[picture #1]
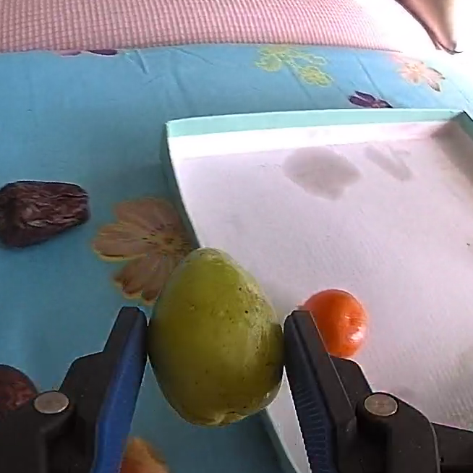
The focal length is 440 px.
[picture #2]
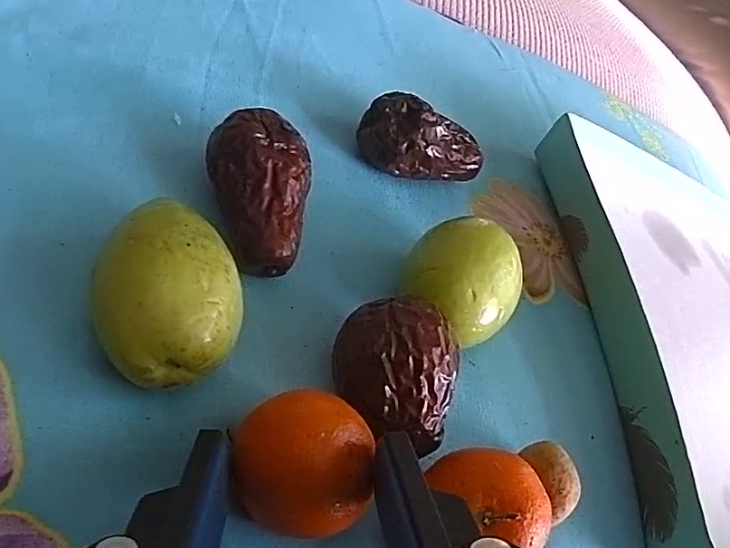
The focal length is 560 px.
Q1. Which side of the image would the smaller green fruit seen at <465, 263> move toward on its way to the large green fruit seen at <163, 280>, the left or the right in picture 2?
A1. Left.

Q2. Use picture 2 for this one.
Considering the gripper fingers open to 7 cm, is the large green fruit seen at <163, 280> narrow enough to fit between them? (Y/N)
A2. Y.

